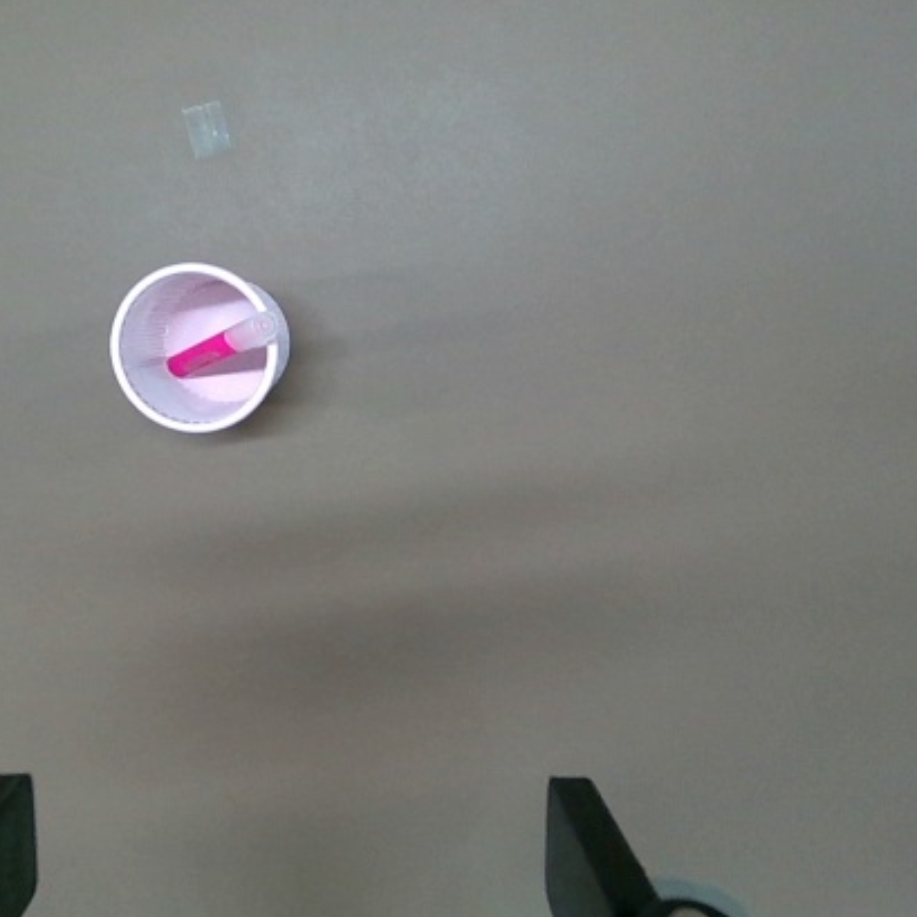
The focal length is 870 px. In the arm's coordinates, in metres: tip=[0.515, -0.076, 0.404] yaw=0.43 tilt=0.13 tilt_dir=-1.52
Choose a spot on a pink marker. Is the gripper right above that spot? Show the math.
Pink marker: pixel (249, 332)
Going straight down, the gripper lands at: (363, 430)
Gap right in the picture ≈ -0.055 m
Gap up in the picture ≈ 0.069 m
Picture right, in the arm's axes = (cos(yaw), sin(yaw)) = (cos(0.43), sin(0.43)) = (0.909, 0.417)
Picture up, in the arm's axes = (-sin(yaw), cos(yaw)) = (-0.417, 0.909)
Move = gap right × picture right + gap up × picture up = -0.055 × (0.909, 0.417) + 0.069 × (-0.417, 0.909) = (-0.079, 0.040) m
Goal = tip + move = (0.515, -0.076) + (-0.079, 0.040) = (0.436, -0.036) m
Distance to move = √((-0.079)² + 0.040²) = 0.089 m
Lined up (within 0.02 m)? 0.089 ≥ 0.02, so no
